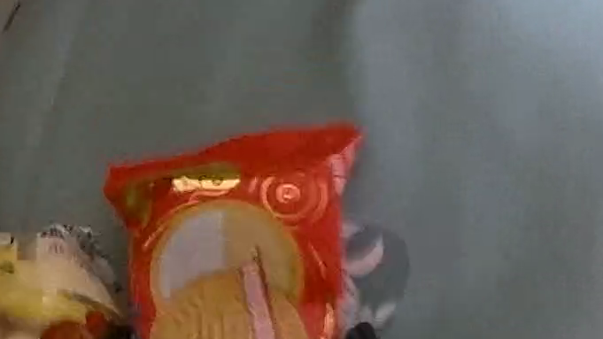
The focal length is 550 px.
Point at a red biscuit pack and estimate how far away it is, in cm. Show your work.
Location: (237, 227)
Opposite edges: (133, 311), (340, 292)
Apparent size = √((340 - 133)² + (311 - 292)²) = 208 px
True size ≈ 4.0 cm
Depth = focal length × true size / apparent size = 550 × 4.0 / 208 = 10.6 cm
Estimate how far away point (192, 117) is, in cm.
14.6
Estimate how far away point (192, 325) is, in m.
0.10
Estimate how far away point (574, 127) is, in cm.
12.4
